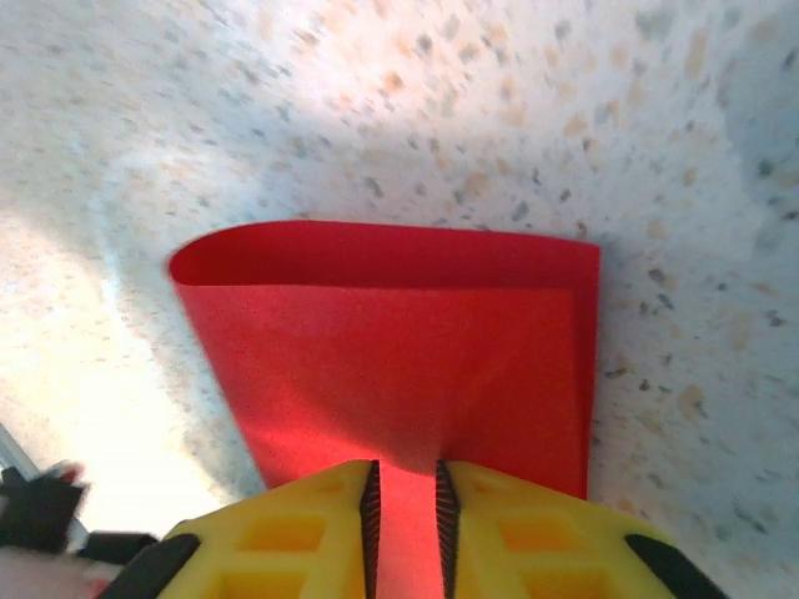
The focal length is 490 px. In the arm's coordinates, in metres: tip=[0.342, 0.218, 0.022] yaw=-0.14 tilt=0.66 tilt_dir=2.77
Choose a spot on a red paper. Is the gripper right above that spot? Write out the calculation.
Red paper: at (401, 346)
Going straight down, the gripper lands at: (443, 454)
Gap right in the image ≈ -0.009 m
Gap up in the image ≈ 0.023 m
Image right, in the arm's axes = (cos(yaw), sin(yaw)) = (cos(-0.14), sin(-0.14)) = (0.990, -0.140)
Image up, in the arm's axes = (-sin(yaw), cos(yaw)) = (0.140, 0.990)
Move = gap right × image right + gap up × image up = -0.009 × (0.990, -0.140) + 0.023 × (0.140, 0.990) = (-0.006, 0.024) m
Goal = tip + move = (0.342, 0.218) + (-0.006, 0.024) = (0.336, 0.242) m
Length of the move = √((-0.006)² + 0.024²) = 0.025 m
Lined up (within 0.02 m)? 0.025 ≥ 0.02, so no
